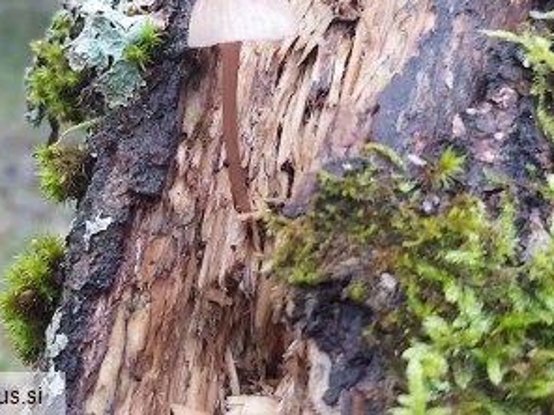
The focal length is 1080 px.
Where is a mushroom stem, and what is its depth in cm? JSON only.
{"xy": [233, 124], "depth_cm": 30.2}
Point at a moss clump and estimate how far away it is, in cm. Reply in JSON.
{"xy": [32, 296], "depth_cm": 32.8}
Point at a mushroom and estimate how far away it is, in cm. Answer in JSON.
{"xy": [231, 27], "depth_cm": 28.6}
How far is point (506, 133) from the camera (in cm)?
29.2
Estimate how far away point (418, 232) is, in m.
0.28
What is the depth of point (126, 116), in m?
0.33
